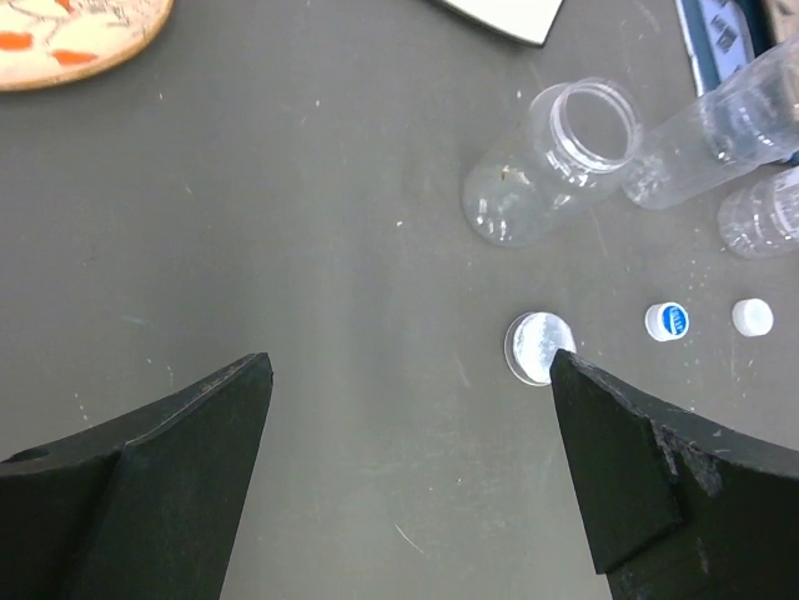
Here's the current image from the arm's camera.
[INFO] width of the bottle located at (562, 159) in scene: 0.06m
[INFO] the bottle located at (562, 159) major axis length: 0.13m
